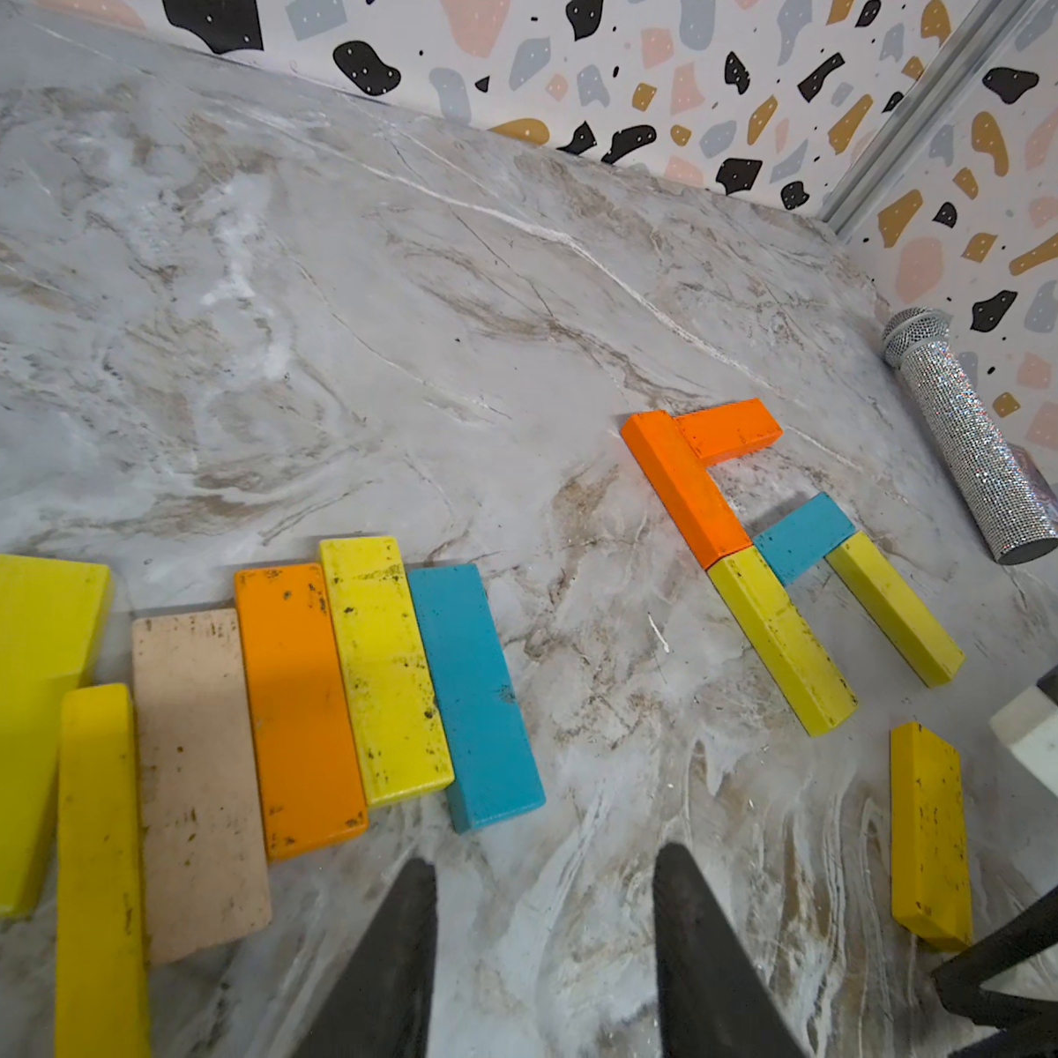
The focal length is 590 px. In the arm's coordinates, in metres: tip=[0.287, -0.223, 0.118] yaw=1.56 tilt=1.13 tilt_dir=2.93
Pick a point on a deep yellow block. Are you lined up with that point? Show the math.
Deep yellow block: pixel (402, 751)
Spot straight below the gripper: (380, 942)
Error right in the image ≈ -0.004 m
Error up in the image ≈ 0.048 m
Image right, in the arm's axes = (cos(yaw), sin(yaw)) = (cos(1.56), sin(1.56)) = (0.011, 1.000)
Image up, in the arm's axes = (-sin(yaw), cos(yaw)) = (-1.000, 0.011)
Move = error right × image right + error up × image up = -0.004 × (0.011, 1.000) + 0.048 × (-1.000, 0.011) = (-0.048, -0.003) m
New position = tip + move = (0.287, -0.223) + (-0.048, -0.003) = (0.239, -0.226) m
Distance to move = √((-0.048)² + (-0.003)²) = 0.048 m
Lined up (within 0.02 m)? 0.048 ≥ 0.02, so no
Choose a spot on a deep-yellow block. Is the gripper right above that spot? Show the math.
Deep-yellow block: pixel (931, 843)
Spot straight below the gripper: (380, 942)
Error right in the image ≈ 0.238 m
Error up in the image ≈ 0.041 m
Image right, in the arm's axes = (cos(yaw), sin(yaw)) = (cos(1.56), sin(1.56)) = (0.011, 1.000)
Image up, in the arm's axes = (-sin(yaw), cos(yaw)) = (-1.000, 0.011)
Move = error right × image right + error up × image up = 0.238 × (0.011, 1.000) + 0.041 × (-1.000, 0.011) = (-0.038, 0.238) m
New position = tip + move = (0.287, -0.223) + (-0.038, 0.238) = (0.249, 0.015) m
Distance to move = √((-0.038)² + 0.238²) = 0.241 m
Lined up (within 0.02 m)? 0.241 ≥ 0.02, so no
